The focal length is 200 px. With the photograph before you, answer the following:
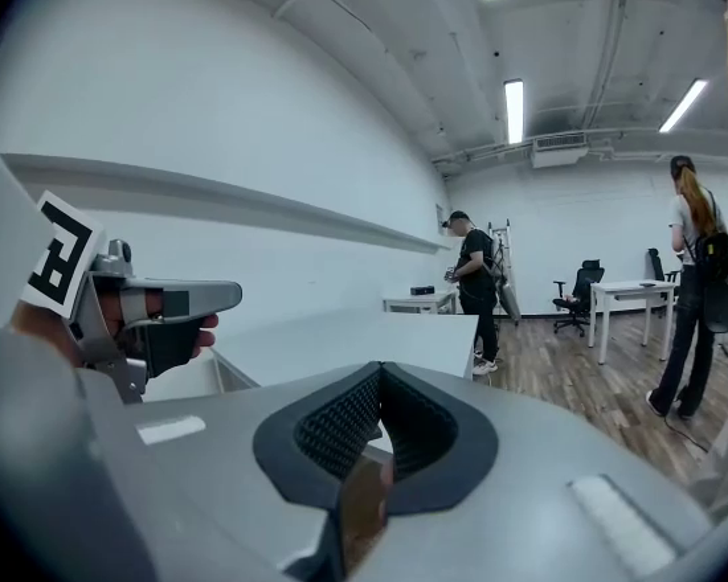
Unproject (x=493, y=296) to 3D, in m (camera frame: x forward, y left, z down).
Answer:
(1.635, -1.189, 0.075)

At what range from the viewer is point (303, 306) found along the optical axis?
130.5 cm

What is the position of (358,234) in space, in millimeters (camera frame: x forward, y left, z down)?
(1754, 59, -505)

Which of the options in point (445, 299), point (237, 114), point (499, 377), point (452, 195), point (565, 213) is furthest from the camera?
point (452, 195)

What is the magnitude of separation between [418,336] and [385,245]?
4.818ft

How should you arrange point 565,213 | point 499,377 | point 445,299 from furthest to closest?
point 565,213 > point 445,299 > point 499,377

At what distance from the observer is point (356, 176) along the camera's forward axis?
1522 millimetres

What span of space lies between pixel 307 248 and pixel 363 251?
607mm

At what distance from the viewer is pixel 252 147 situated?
863 mm

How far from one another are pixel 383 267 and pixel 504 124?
3.036 m

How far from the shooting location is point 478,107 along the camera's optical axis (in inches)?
72.33

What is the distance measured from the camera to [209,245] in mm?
869

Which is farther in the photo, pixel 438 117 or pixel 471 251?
pixel 438 117

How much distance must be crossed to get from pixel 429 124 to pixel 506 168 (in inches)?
75.75

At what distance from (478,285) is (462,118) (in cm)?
256.7

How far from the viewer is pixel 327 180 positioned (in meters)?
1.284

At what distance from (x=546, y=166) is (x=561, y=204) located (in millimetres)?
762

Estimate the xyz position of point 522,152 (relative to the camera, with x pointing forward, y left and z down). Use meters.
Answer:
(2.484, -2.861, -2.500)

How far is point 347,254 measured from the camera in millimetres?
1648

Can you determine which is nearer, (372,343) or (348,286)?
(372,343)

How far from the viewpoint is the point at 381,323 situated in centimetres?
107.5

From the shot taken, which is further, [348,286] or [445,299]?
[445,299]

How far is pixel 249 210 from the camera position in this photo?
1024mm
